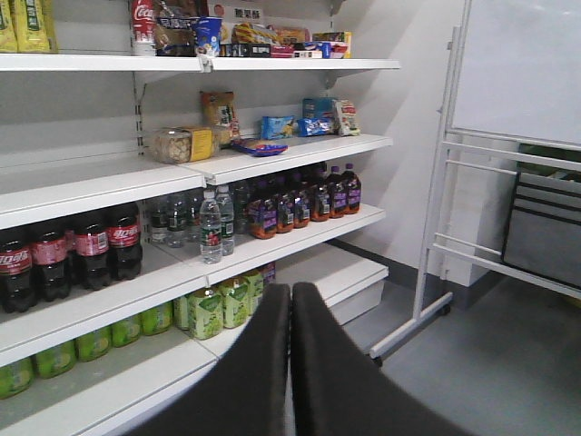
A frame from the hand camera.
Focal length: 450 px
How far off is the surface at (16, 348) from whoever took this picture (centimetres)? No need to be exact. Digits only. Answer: 96
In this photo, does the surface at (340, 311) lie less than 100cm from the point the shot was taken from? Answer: No.
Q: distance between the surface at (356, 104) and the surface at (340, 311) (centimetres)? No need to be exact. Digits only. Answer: 93
